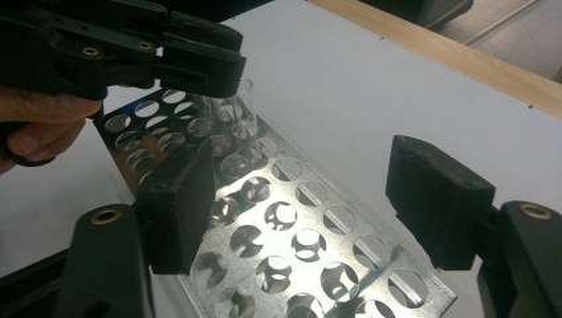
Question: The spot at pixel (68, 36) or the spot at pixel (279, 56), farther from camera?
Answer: The spot at pixel (279, 56)

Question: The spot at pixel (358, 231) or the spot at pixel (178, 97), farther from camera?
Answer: The spot at pixel (178, 97)

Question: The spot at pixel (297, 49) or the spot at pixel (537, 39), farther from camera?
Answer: The spot at pixel (537, 39)

